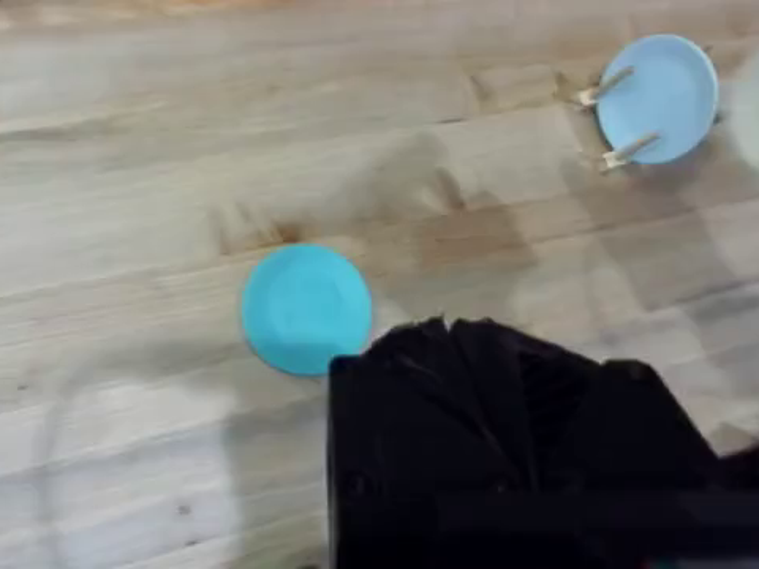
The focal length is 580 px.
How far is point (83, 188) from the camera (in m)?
0.489
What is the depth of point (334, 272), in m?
0.513
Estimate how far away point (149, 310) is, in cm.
48.6
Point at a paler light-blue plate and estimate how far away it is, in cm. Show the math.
Location: (660, 97)
Edge pixels: (627, 45), (679, 157)
Apparent size = sqrt((679 - 627)^2 + (157 - 45)^2) = 123 px
Real size: about 11.5 cm
Depth = focal length * real size / apparent size = 580 * 11.5 / 123 = 54.2 cm
